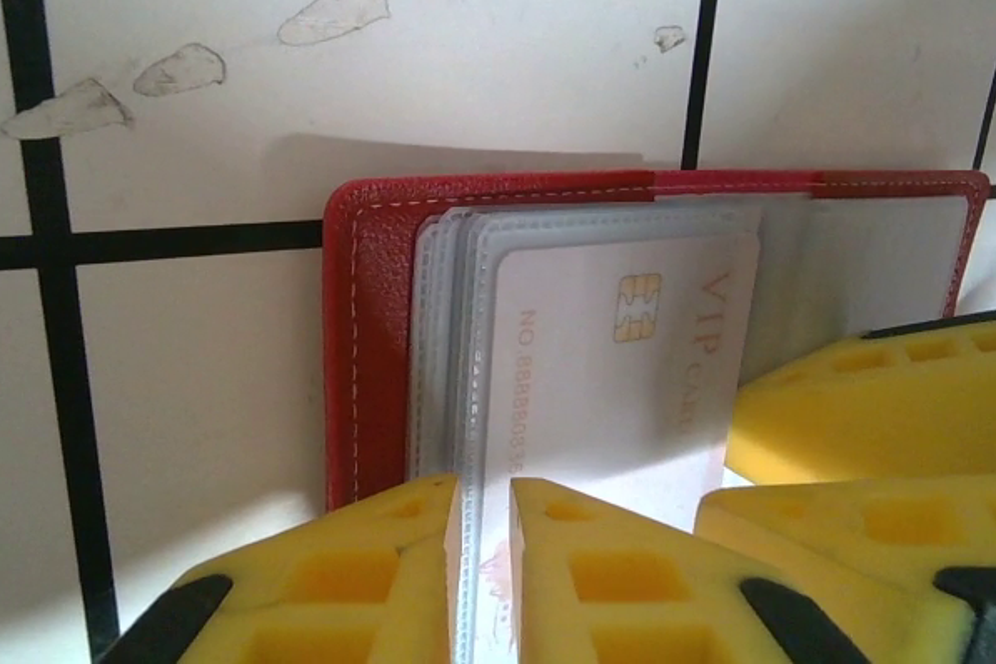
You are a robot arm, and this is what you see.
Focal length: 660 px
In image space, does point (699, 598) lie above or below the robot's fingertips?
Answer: below
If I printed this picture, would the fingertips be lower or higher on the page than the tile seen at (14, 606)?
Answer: higher
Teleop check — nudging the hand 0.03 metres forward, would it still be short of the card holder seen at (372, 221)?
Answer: no
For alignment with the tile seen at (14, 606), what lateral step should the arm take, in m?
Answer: left: 0.061
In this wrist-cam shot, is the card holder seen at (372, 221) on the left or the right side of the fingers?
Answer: left
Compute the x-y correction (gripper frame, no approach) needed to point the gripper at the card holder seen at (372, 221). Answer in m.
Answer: left: 0.015 and up: 0.039
